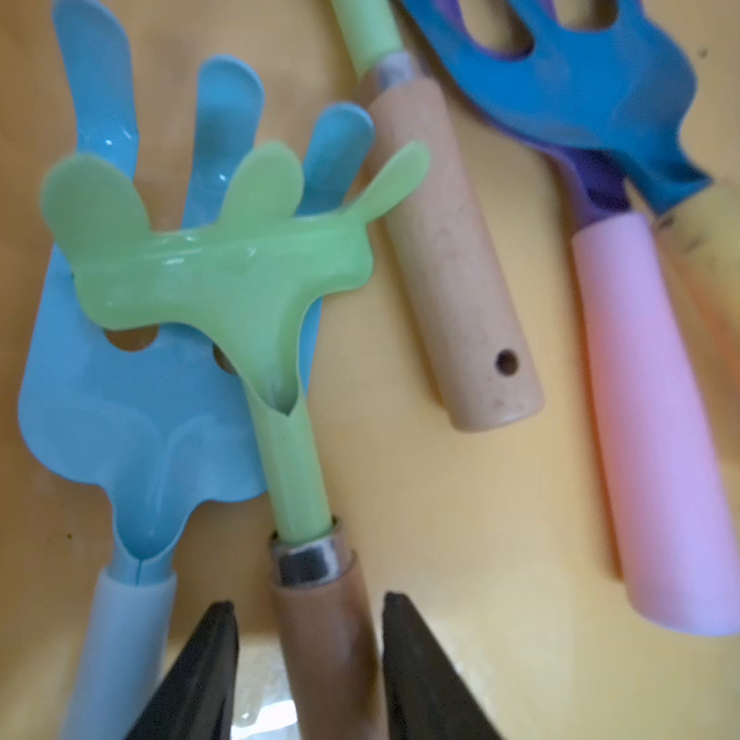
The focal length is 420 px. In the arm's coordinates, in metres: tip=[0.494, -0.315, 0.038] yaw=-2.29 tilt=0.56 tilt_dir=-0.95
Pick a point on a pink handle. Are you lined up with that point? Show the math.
Pink handle: pixel (674, 528)
Where the gripper would land: (309, 613)
Offset right in the picture ≈ 0.086 m
Offset up in the picture ≈ 0.017 m
Picture right, in the arm's axes = (cos(yaw), sin(yaw)) = (cos(-2.29), sin(-2.29)) = (-0.659, -0.752)
Picture up, in the arm's axes = (-sin(yaw), cos(yaw)) = (0.752, -0.659)
Move = offset right × picture right + offset up × picture up = 0.086 × (-0.659, -0.752) + 0.017 × (0.752, -0.659) = (-0.044, -0.076) m
New position = tip + move = (0.494, -0.315) + (-0.044, -0.076) = (0.450, -0.391) m
Distance to move = √((-0.044)² + (-0.076)²) = 0.088 m
Lined up (within 0.02 m)? 0.088 ≥ 0.02, so no
